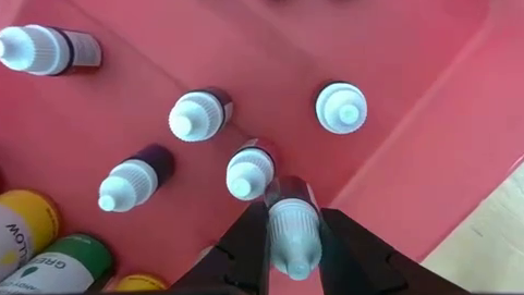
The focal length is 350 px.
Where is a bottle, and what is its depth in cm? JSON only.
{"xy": [38, 50], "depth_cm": 12.0}
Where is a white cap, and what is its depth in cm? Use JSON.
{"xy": [295, 248], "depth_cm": 8.8}
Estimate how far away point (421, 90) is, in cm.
15.2
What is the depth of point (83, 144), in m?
0.168
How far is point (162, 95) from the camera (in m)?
0.160
